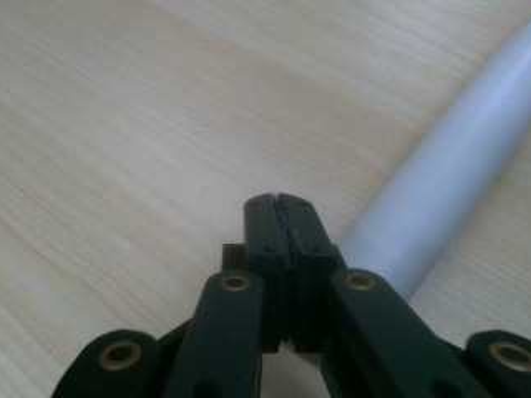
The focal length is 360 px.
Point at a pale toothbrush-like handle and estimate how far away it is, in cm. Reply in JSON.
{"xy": [395, 242], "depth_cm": 10.2}
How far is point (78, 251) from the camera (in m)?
0.130
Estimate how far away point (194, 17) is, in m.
0.171
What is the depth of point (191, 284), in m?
0.123
